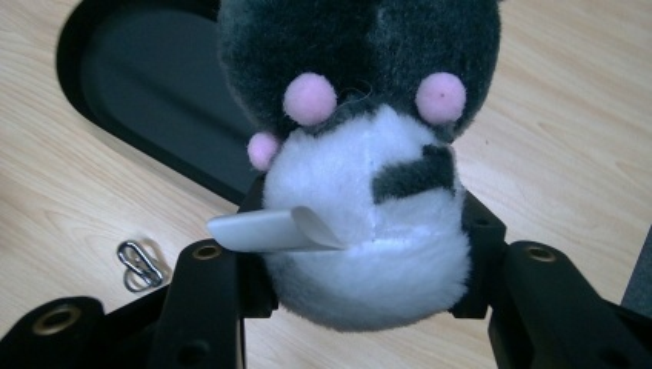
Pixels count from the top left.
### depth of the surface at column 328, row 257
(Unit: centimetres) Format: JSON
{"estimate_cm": 6.0}

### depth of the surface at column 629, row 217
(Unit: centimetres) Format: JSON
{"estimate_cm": 29.1}

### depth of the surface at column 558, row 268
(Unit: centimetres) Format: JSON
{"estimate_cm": 6.5}

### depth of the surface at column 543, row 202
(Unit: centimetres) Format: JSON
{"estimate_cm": 29.4}

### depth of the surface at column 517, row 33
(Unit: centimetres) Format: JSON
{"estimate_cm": 31.8}

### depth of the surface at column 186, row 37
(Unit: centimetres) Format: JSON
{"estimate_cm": 32.0}

